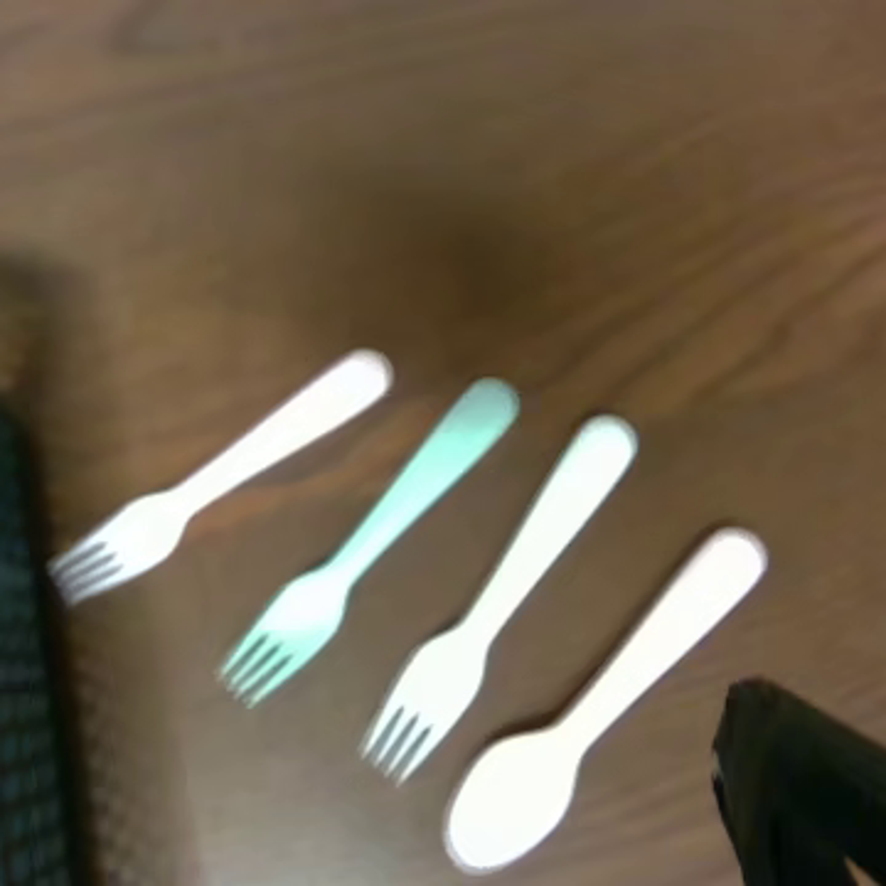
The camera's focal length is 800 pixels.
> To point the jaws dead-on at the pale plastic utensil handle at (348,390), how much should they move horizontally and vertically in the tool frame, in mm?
Right: 3 millimetres / down: 50 millimetres
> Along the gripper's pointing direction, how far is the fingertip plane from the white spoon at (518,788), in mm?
~141 millimetres
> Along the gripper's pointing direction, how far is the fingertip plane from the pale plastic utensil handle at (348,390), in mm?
~245 millimetres
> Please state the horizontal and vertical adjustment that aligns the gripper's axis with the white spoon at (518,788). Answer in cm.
Right: 6.5 centimetres / down: 16.6 centimetres
